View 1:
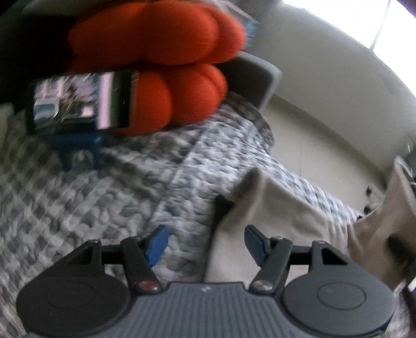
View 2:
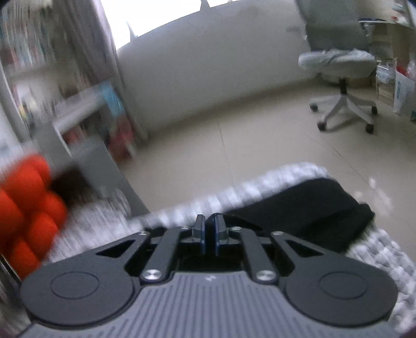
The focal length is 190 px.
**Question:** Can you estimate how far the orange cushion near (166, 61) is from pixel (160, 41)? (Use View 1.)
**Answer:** 5 cm

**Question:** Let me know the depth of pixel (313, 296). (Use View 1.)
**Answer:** 5 cm

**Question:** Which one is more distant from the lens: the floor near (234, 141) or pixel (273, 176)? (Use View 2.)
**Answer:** The floor near (234, 141)

